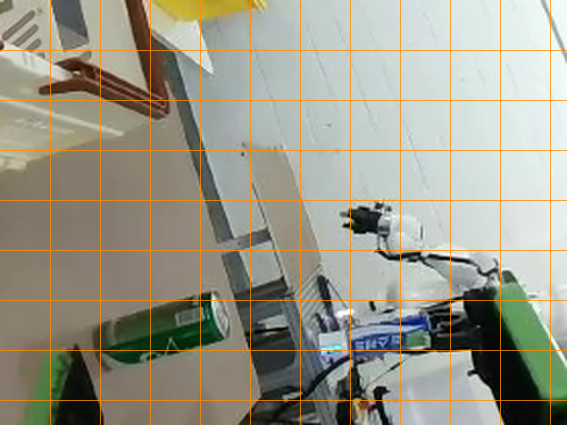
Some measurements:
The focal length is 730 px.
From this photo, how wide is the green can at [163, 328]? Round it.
My estimate is 5 cm.

